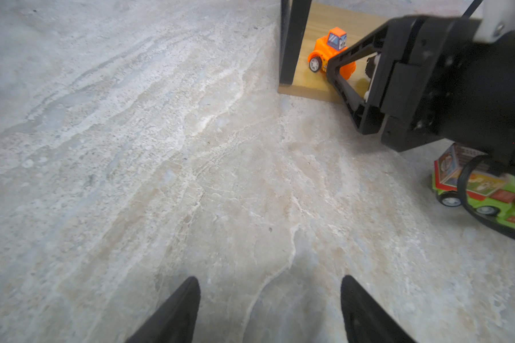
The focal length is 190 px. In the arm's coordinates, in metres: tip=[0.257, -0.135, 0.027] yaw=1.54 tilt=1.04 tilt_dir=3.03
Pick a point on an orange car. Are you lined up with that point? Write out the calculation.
Orange car: at (328, 49)
Going straight down, the gripper lands at: (264, 289)
Gap right in the image ≈ 0.056 m
Gap up in the image ≈ 0.186 m
Image right, in the arm's axes = (cos(yaw), sin(yaw)) = (cos(1.54), sin(1.54)) = (0.031, 1.000)
Image up, in the arm's axes = (-sin(yaw), cos(yaw)) = (-1.000, 0.031)
Move = gap right × image right + gap up × image up = 0.056 × (0.031, 1.000) + 0.186 × (-1.000, 0.031) = (-0.184, 0.062) m
Goal = tip + move = (0.257, -0.135) + (-0.184, 0.062) = (0.073, -0.073) m
Distance to move = √((-0.184)² + 0.062²) = 0.194 m
Lined up (within 0.02 m)? 0.194 ≥ 0.02, so no
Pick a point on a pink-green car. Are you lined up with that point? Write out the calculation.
Pink-green car: at (487, 193)
Going straight down, the gripper lands at: (264, 289)
Gap right in the image ≈ 0.147 m
Gap up in the image ≈ 0.051 m
Image right, in the arm's axes = (cos(yaw), sin(yaw)) = (cos(1.54), sin(1.54)) = (0.031, 1.000)
Image up, in the arm's axes = (-sin(yaw), cos(yaw)) = (-1.000, 0.031)
Move = gap right × image right + gap up × image up = 0.147 × (0.031, 1.000) + 0.051 × (-1.000, 0.031) = (-0.046, 0.149) m
Goal = tip + move = (0.257, -0.135) + (-0.046, 0.149) = (0.211, 0.014) m
Distance to move = √((-0.046)² + 0.149²) = 0.156 m
Lined up (within 0.02 m)? 0.156 ≥ 0.02, so no
